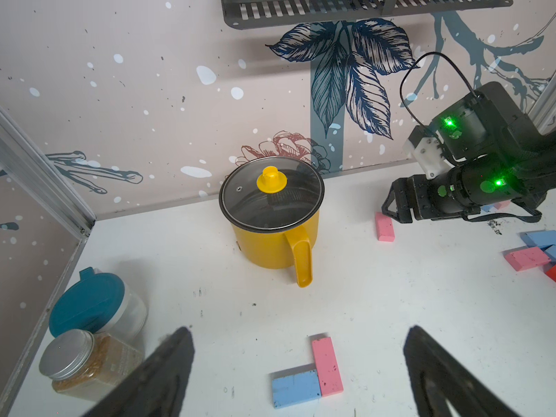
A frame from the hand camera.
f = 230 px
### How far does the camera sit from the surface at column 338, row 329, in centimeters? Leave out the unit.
35.2

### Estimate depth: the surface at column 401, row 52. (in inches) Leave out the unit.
18.3

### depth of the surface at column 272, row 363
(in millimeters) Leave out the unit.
333

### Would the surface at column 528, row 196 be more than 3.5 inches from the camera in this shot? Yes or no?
yes

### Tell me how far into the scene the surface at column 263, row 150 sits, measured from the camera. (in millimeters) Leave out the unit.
557

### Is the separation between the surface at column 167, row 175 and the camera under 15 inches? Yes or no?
no

